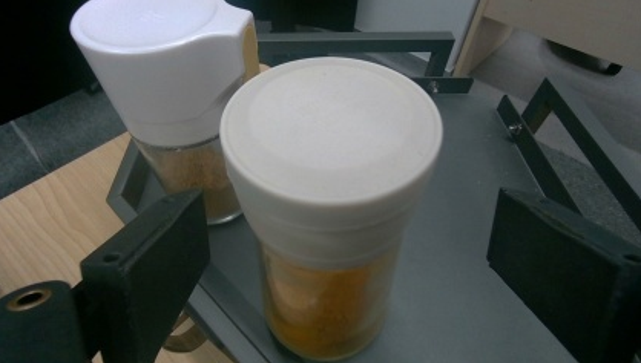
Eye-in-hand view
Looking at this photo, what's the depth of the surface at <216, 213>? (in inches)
about 7.6 in
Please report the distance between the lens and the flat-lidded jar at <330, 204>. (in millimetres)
about 66 mm
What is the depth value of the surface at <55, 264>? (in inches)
about 12.1 in
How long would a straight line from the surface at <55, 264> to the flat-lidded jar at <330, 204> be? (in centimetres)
about 35.4 cm
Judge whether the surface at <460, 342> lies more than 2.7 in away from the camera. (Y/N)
Y
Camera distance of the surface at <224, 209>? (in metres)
about 0.191 m
